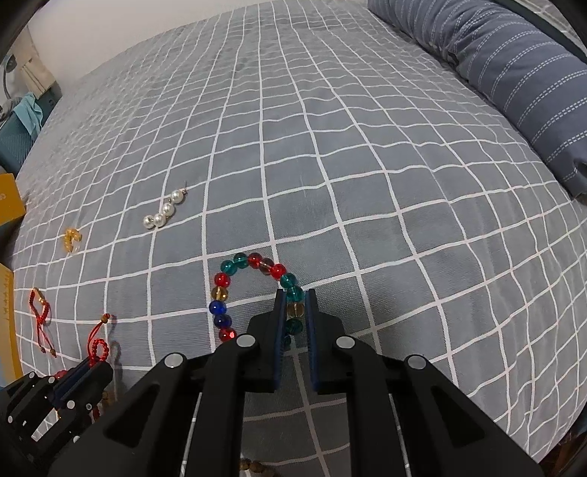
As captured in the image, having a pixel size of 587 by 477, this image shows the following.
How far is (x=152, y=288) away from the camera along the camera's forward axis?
5.65 inches

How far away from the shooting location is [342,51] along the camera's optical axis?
350mm

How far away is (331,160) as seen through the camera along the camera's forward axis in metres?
0.18

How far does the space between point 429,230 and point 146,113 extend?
0.43 meters

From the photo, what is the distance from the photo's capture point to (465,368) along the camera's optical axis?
103 millimetres

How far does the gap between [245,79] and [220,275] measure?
0.32 meters

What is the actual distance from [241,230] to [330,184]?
75mm

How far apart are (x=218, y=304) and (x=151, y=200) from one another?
12.6 centimetres

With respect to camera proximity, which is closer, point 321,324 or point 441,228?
point 321,324

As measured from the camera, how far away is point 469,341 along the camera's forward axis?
0.11 meters

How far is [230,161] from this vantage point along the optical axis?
0.20 metres

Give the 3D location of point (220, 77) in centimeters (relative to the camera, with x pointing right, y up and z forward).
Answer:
(-13.1, 28.5, 32.3)

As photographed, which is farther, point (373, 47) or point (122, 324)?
point (373, 47)

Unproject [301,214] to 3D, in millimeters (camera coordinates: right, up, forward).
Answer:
(6, 17, 162)

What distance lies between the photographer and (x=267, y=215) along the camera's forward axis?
0.538 feet

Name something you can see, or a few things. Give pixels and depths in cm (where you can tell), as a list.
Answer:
- multicoloured glass bead bracelet (225,291)
- grey checked bedspread (329,164): 18.3 cm

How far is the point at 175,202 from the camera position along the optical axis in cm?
17.7
